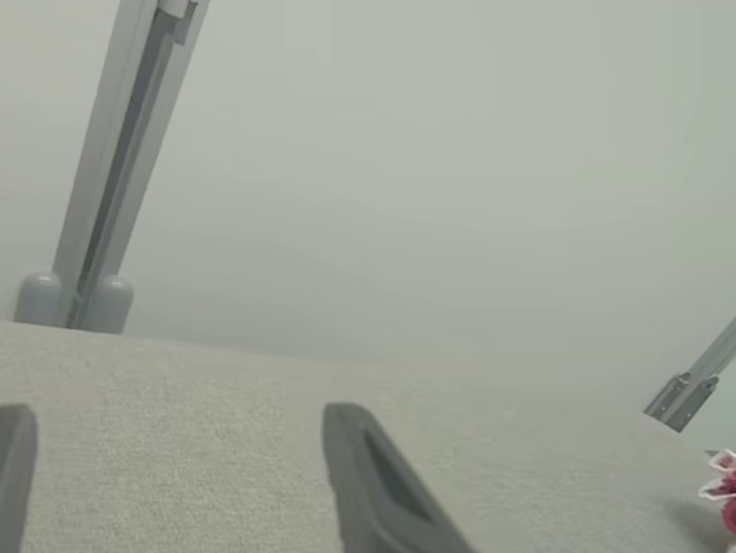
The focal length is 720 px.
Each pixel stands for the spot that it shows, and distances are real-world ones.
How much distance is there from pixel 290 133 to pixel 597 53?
33.4cm

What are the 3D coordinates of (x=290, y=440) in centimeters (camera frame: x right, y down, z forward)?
(-3.8, 8.1, 35.9)

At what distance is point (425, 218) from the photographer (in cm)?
83.6

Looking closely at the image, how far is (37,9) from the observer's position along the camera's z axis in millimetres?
521

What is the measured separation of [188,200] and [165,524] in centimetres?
46.5

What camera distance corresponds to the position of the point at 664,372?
1.219m

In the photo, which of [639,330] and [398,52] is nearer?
[398,52]

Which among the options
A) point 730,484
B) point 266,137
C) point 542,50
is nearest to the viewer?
point 730,484

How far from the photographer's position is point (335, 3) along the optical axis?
0.657 meters

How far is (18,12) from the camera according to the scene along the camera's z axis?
1.687 ft

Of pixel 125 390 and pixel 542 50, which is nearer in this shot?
pixel 125 390

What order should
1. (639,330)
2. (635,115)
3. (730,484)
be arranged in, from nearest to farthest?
(730,484) → (635,115) → (639,330)

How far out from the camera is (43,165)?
1.913ft

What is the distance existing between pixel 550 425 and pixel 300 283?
0.342 m

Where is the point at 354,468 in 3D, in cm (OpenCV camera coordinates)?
(-0.2, 2.3, 9.0)

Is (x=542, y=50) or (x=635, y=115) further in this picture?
(x=635, y=115)

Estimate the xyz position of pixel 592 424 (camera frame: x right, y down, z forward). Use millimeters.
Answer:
(160, 109, 580)

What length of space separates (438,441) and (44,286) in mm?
402

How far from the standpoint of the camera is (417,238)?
0.847 m

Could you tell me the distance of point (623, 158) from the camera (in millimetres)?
923

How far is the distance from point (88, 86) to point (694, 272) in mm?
856

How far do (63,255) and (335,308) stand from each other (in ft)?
1.063

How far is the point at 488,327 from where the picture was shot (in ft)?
3.220
